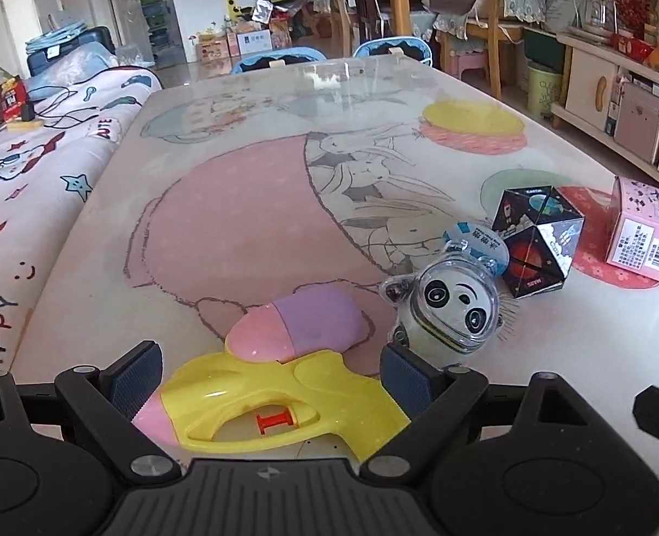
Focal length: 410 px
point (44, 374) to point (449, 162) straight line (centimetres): 37.8
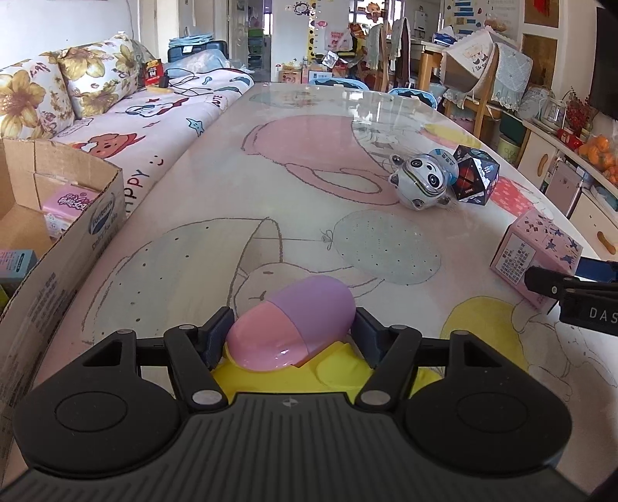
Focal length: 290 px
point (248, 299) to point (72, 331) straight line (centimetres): 12.4
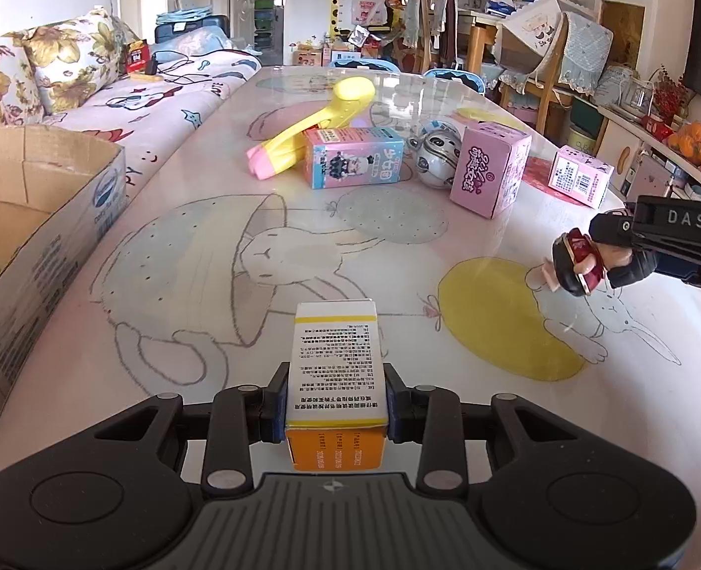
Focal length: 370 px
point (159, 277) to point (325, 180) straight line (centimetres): 15.0
